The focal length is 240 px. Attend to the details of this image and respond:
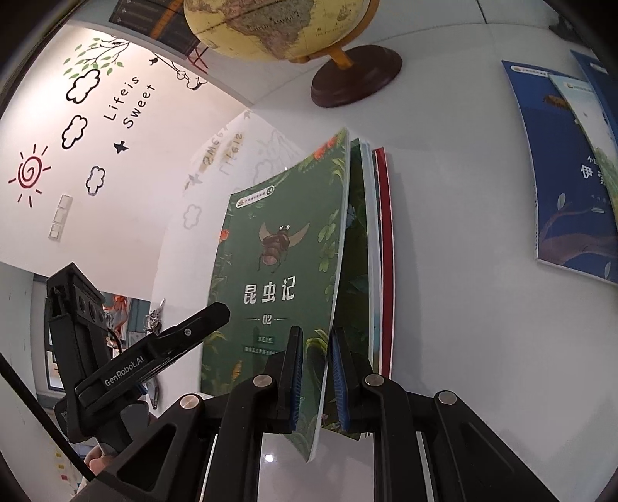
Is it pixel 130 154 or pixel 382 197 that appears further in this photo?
pixel 130 154

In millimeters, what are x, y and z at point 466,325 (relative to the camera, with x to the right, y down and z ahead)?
(99, 34, 125)

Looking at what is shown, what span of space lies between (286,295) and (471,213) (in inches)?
5.60

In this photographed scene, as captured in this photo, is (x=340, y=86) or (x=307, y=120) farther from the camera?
(x=307, y=120)

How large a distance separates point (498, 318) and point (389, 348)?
0.250ft

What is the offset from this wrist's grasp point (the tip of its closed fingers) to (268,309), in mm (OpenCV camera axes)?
(-31, -10, 36)

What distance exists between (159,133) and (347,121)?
149.3 centimetres

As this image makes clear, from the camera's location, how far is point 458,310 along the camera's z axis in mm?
131

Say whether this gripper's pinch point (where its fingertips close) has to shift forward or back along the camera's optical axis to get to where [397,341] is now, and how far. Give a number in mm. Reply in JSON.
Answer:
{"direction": "forward", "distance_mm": 22}

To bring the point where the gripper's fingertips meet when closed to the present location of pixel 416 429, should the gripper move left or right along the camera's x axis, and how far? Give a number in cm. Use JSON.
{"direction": "right", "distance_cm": 3.5}

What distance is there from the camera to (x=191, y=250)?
1.266 feet

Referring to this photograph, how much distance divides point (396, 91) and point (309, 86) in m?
0.172

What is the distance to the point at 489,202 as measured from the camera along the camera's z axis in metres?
0.128

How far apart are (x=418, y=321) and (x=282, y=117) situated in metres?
0.340

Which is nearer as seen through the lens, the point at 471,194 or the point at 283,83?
the point at 471,194

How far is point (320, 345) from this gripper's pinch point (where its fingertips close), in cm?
0.6

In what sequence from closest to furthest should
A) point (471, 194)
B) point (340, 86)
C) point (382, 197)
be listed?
1. point (471, 194)
2. point (382, 197)
3. point (340, 86)

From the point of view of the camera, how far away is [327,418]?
12.5cm

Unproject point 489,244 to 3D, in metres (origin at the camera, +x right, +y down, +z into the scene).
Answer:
(0.119, -0.019, 0.125)

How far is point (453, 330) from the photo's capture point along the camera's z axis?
0.130 m

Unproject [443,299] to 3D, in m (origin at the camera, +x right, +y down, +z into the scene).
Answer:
(0.088, 0.018, 0.139)

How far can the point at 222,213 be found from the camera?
13.48 inches

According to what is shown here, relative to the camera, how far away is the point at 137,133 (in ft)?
3.227

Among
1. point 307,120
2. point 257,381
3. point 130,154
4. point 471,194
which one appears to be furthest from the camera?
point 130,154

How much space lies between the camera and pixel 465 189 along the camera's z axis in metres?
0.141

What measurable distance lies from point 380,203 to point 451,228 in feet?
0.187

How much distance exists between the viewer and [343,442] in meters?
0.152
